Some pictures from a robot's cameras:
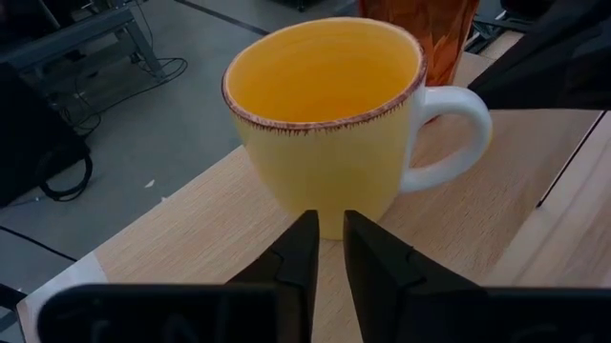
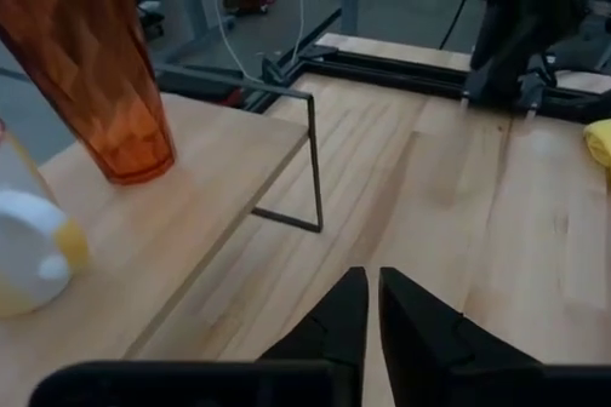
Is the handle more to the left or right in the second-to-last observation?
right
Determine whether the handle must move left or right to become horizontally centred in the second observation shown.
right
